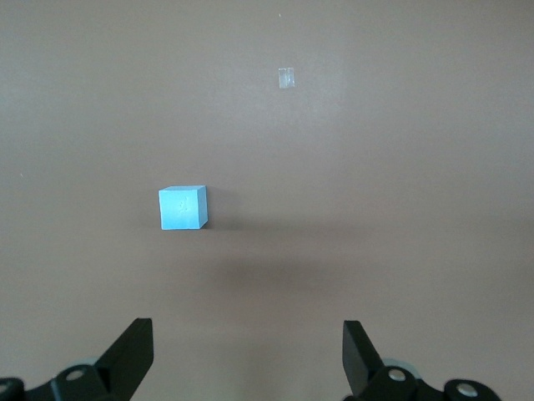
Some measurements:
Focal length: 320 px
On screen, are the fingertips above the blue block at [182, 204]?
no
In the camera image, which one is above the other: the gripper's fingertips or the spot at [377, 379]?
the gripper's fingertips
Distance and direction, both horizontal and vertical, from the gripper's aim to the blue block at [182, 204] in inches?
4.8 to the left and 1.3 up
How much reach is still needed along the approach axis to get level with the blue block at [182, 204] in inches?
13.0
